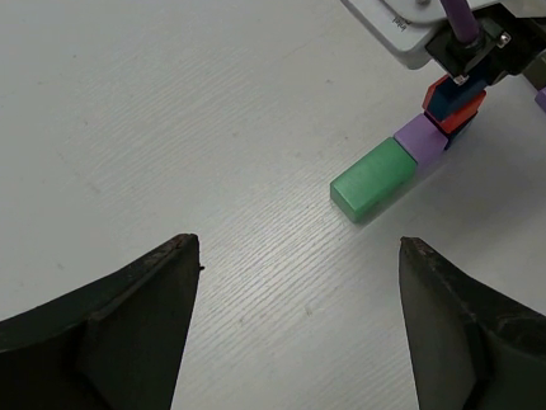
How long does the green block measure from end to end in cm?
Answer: around 6.3 cm
